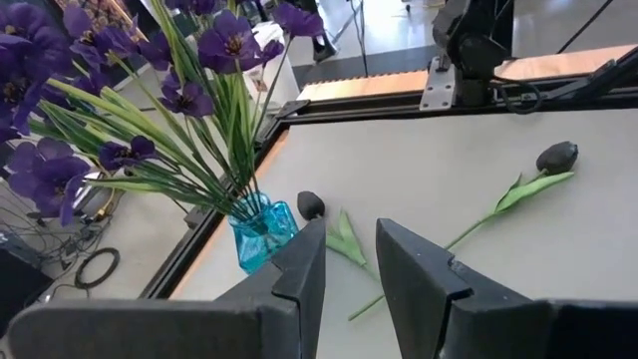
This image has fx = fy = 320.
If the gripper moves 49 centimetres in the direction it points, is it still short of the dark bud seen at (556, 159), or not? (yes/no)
No

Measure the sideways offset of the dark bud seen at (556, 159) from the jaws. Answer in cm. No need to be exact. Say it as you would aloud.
Right: twenty-six centimetres

